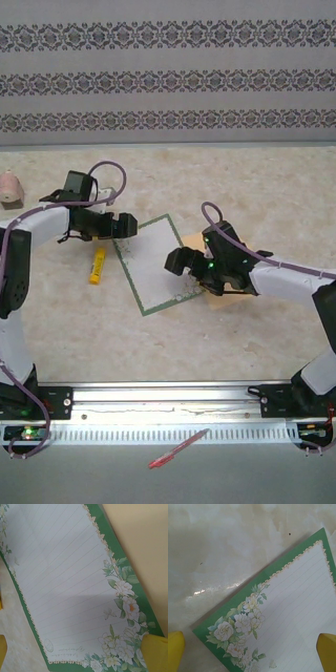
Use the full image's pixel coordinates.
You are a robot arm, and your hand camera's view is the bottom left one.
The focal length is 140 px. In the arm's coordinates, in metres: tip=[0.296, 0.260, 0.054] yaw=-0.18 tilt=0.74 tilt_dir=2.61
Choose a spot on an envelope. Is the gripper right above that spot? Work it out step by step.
Envelope: pixel (150, 556)
Going straight down, the gripper lands at: (104, 620)
Gap right in the picture ≈ 0.031 m
Gap up in the picture ≈ 0.057 m
Picture right, in the arm's axes = (cos(yaw), sin(yaw)) = (cos(-0.18), sin(-0.18)) = (0.984, -0.179)
Picture up, in the arm's axes = (-sin(yaw), cos(yaw)) = (0.179, 0.984)
Move = gap right · picture right + gap up · picture up = 0.031 · (0.984, -0.179) + 0.057 · (0.179, 0.984) = (0.041, 0.051) m
Goal = tip + move = (0.296, 0.260) + (0.041, 0.051) = (0.337, 0.311) m
Length of the move = √(0.041² + 0.051²) = 0.065 m
Lined up (within 0.02 m)? 0.065 ≥ 0.02, so no
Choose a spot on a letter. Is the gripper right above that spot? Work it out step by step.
Letter: pixel (66, 584)
Going straight down, the gripper lands at: (104, 620)
Gap right in the picture ≈ -0.046 m
Gap up in the picture ≈ 0.028 m
Picture right, in the arm's axes = (cos(yaw), sin(yaw)) = (cos(-0.18), sin(-0.18)) = (0.984, -0.179)
Picture up, in the arm's axes = (-sin(yaw), cos(yaw)) = (0.179, 0.984)
Move = gap right · picture right + gap up · picture up = -0.046 · (0.984, -0.179) + 0.028 · (0.179, 0.984) = (-0.040, 0.036) m
Goal = tip + move = (0.296, 0.260) + (-0.040, 0.036) = (0.256, 0.296) m
Length of the move = √((-0.040)² + 0.036²) = 0.054 m
Lined up (within 0.02 m)? 0.054 ≥ 0.02, so no
